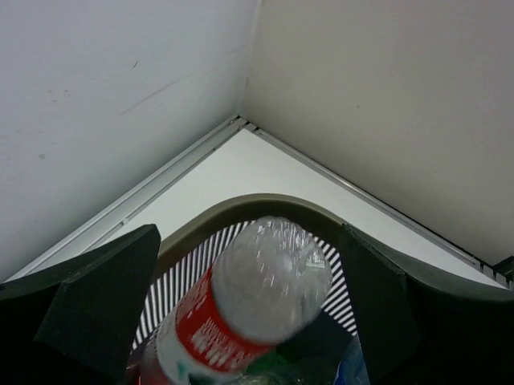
### Does the red label at (207,338) appear on the right-hand side relative to the gripper?
No.

### How much lateral travel brings the tool tip in line with the red-white labelled bottle at (267,286) in centimetres? Digits only. Positive means right.
+1.0

